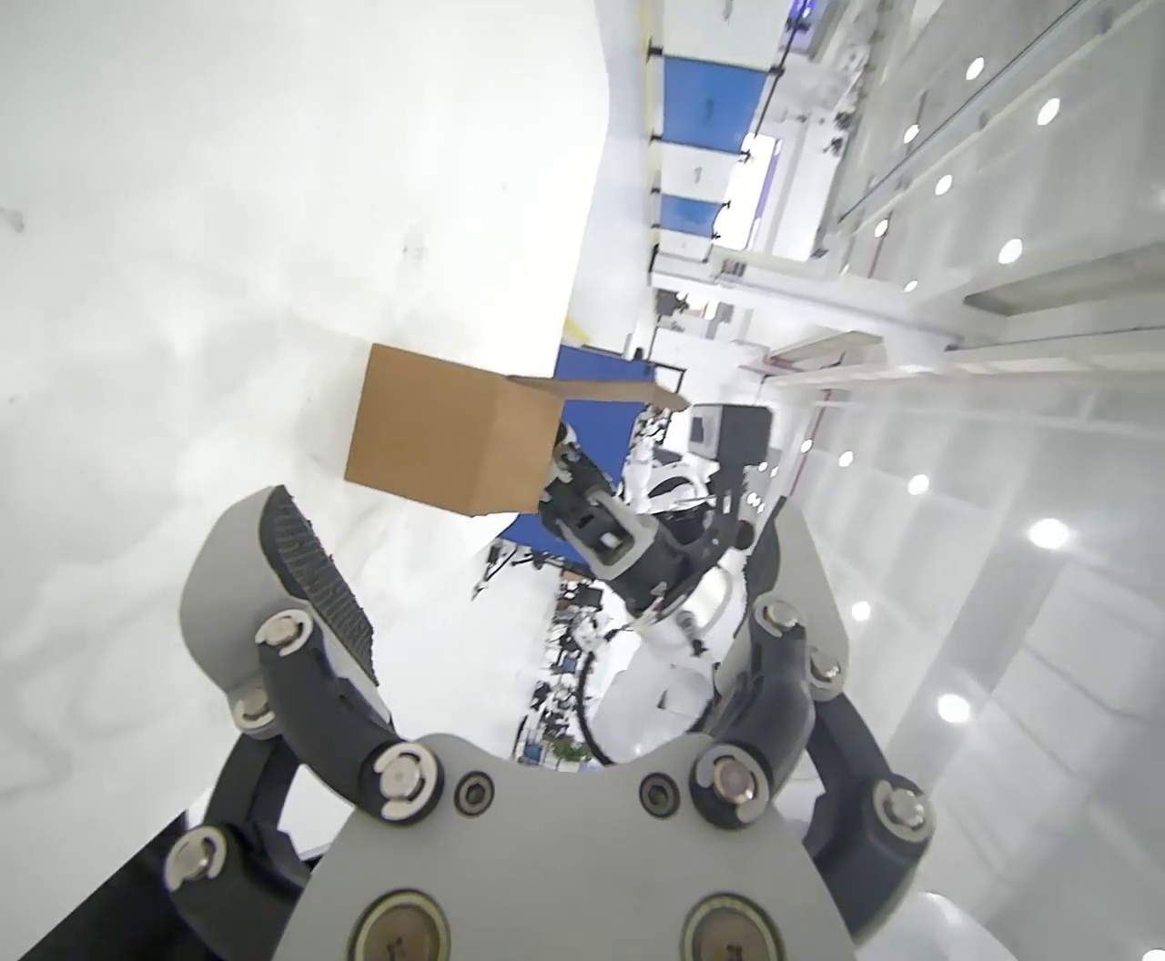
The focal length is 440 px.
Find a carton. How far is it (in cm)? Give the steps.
Location: (436, 445)
Edges: (505, 511), (524, 378)
Apparent span = √((524 − 505)² + (511 − 378)²) = 134 px
True span ≈ 7.6 cm
Distance from the camera = focal length × true span / apparent span = 440 × 7.6 / 134 = 25.0 cm
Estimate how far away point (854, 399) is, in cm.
719.5
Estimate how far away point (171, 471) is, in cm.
14.8
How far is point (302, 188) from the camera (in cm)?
16.6
